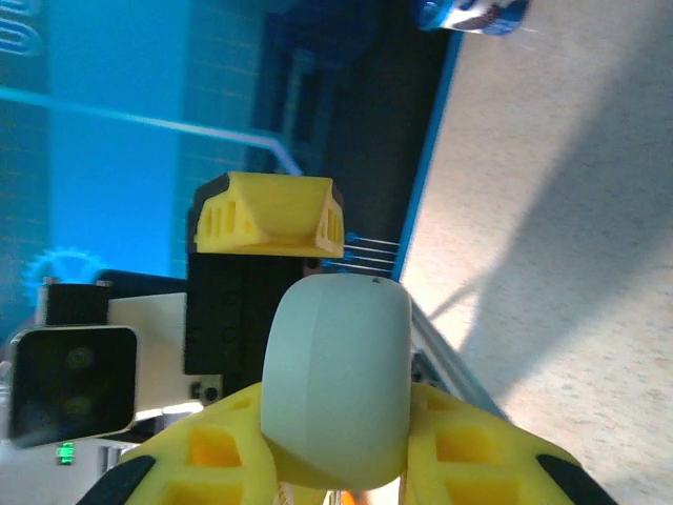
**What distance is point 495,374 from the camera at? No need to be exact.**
Approx. 417 mm.

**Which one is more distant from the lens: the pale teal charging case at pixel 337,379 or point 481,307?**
Point 481,307.

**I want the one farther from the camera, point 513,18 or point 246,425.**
Point 513,18.

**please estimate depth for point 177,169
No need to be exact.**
Approx. 683 mm.

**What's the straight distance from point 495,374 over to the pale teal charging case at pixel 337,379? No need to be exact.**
Approx. 397 mm.

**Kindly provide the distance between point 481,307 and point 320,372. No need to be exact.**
Approx. 429 mm.

